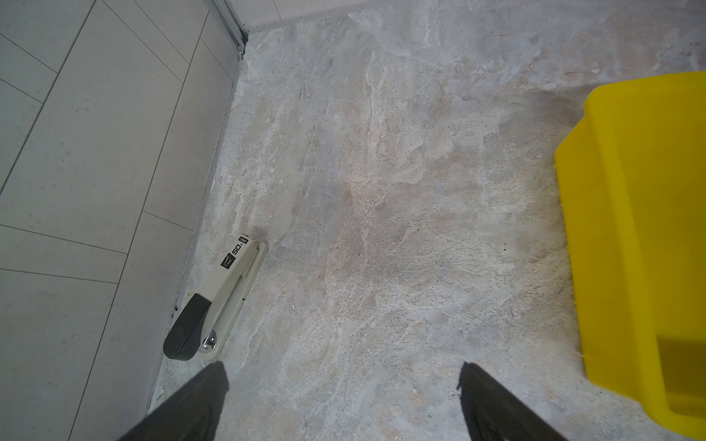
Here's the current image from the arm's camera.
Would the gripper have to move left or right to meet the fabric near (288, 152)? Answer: Not in the image
Locate the bin with one point. Answer: (630, 229)
